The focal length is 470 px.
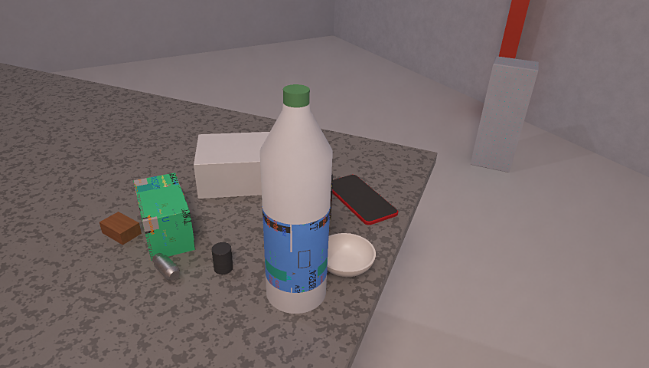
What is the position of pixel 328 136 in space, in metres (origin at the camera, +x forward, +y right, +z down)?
(1.120, 0.010, -0.113)

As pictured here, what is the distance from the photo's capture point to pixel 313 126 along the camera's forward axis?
0.533 m

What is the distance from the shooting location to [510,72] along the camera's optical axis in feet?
7.100

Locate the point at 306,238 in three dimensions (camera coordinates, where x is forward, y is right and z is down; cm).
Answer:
(58.2, -2.2, 6.7)

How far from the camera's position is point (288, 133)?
20.64 inches

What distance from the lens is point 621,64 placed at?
2391mm

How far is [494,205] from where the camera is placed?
214.5 cm

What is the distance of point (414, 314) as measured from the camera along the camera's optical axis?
5.168 ft

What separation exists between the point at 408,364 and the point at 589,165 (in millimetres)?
1720

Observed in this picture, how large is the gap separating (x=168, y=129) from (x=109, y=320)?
59.2 cm

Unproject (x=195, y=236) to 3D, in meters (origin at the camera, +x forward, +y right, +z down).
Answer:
(0.786, -0.217, 0.088)

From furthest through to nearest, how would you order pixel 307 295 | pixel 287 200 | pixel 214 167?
pixel 214 167
pixel 307 295
pixel 287 200

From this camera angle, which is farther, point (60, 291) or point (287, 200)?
point (60, 291)

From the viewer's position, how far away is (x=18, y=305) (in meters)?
0.646

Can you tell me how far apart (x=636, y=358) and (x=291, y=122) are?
150.3cm

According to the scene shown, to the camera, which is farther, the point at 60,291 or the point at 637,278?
the point at 637,278

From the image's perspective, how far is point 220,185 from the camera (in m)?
0.871

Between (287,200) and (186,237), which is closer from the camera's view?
(287,200)

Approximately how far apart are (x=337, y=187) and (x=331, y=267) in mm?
254

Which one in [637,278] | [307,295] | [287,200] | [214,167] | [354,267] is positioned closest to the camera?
[287,200]

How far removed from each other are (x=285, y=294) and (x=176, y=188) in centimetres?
27.2

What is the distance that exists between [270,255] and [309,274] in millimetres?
57

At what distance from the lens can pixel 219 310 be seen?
0.650 metres
